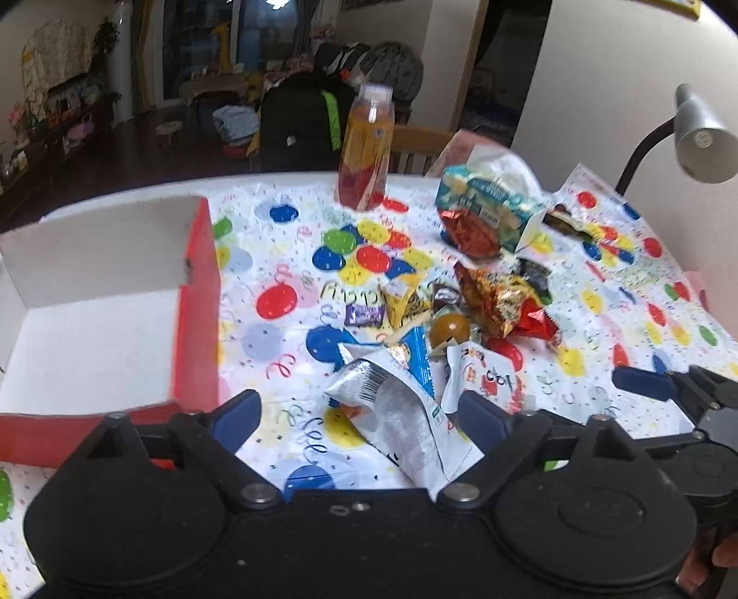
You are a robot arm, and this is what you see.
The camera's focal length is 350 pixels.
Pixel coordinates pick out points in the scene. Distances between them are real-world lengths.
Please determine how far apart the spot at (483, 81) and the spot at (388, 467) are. 184.7 in
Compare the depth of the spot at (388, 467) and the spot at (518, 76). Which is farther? Looks like the spot at (518, 76).
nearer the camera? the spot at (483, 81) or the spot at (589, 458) The spot at (589, 458) is nearer the lens.
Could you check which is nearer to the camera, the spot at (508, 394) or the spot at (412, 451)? The spot at (412, 451) is closer.
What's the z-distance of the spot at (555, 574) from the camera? 1.4 in.
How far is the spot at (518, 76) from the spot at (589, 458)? About 160.7 in apart.
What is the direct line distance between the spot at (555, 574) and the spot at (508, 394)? About 10.2 in apart.
